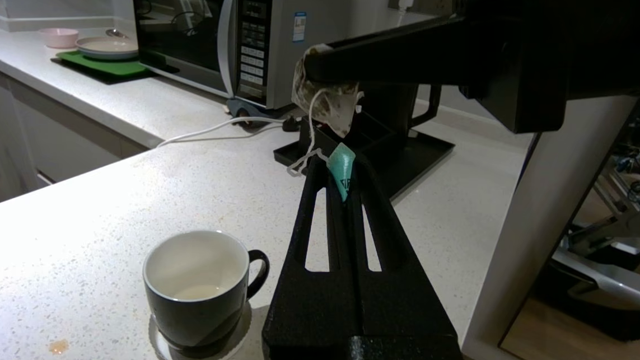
How far from the camera would you say the microwave at (228, 37) is?
31.6 inches.
Depth estimate for the point at (27, 152), please.
49.2 inches.
Say the depth of the kettle at (396, 105).
30.1 inches.
Please report the distance between the lens and the point at (258, 83).
32.7 inches.
